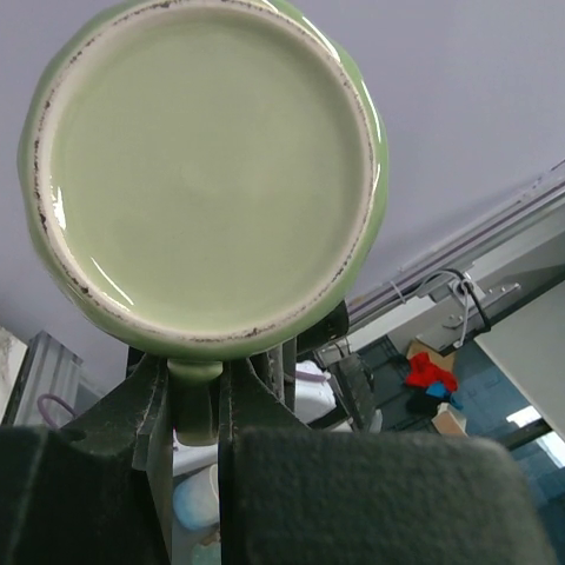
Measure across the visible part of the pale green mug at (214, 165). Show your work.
Real size ≈ 7.3 cm
Opposite edges: (40, 253), (366, 90)
Apparent size = √((366 - 40)² + (253 - 90)²) = 364 px
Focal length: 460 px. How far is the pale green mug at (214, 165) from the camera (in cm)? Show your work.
Depth = focal length × real size / apparent size = 460 × 7.3 / 364 = 9.2 cm
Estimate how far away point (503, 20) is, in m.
0.57
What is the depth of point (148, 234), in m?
0.10
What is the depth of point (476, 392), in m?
2.76
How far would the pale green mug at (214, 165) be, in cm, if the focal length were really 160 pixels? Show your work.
Depth = focal length × real size / apparent size = 160 × 7.3 / 364 = 3.2 cm
